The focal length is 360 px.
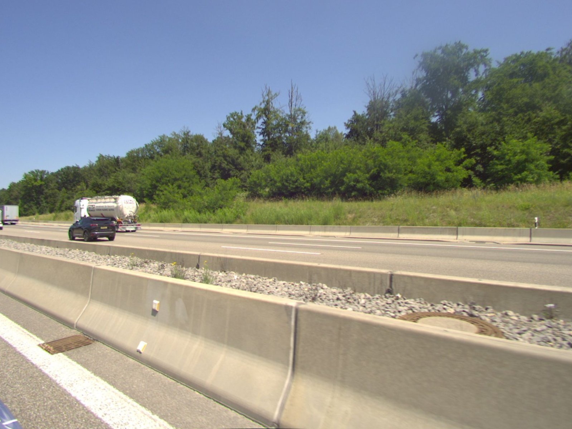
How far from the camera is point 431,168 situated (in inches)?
1468

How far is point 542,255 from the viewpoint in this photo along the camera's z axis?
1378 cm

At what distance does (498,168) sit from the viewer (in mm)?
34681

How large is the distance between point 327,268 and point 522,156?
3024 centimetres

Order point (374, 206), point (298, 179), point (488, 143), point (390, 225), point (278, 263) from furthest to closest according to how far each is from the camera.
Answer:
1. point (298, 179)
2. point (488, 143)
3. point (374, 206)
4. point (390, 225)
5. point (278, 263)

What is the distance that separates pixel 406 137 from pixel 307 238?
23936mm

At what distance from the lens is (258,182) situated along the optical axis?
48798 millimetres

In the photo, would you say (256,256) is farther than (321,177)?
No

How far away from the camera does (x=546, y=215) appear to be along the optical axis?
23.5 meters

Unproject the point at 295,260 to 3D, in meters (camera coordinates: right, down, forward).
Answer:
(0.31, 1.56, 12.52)

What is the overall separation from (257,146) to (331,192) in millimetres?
41166

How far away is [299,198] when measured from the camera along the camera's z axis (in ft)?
148

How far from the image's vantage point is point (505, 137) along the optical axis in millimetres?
38552

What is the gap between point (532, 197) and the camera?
2576 cm

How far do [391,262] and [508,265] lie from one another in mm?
3235

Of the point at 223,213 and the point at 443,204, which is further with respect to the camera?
the point at 223,213

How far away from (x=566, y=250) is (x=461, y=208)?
460 inches

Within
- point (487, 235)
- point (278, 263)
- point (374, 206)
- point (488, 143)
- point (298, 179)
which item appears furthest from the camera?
point (298, 179)

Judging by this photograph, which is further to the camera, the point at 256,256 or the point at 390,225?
the point at 390,225

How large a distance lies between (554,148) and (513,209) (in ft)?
58.4

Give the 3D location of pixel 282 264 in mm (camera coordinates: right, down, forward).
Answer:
(-125, 1513, 11220)

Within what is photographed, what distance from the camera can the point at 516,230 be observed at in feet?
65.9

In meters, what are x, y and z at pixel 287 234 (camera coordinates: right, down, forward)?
(0.14, 1.58, 29.45)
